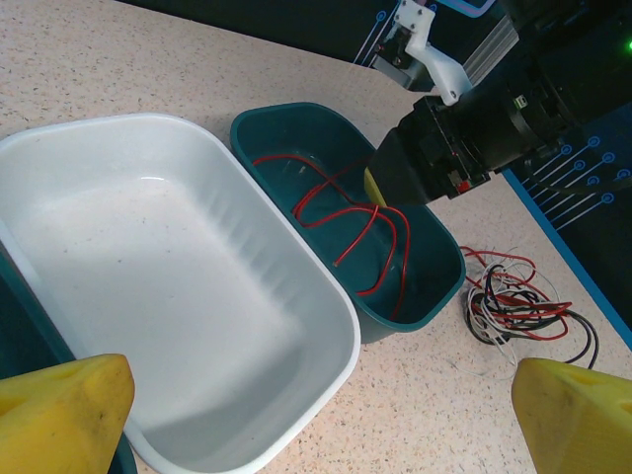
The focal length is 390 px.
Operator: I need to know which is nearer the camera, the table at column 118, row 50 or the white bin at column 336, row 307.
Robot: white bin
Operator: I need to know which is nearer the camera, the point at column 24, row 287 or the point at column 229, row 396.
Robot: point at column 24, row 287
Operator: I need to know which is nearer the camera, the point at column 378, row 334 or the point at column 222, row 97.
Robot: point at column 378, row 334
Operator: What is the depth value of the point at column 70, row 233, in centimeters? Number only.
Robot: 27.6
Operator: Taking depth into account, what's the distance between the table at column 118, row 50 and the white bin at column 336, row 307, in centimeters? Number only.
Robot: 36.7
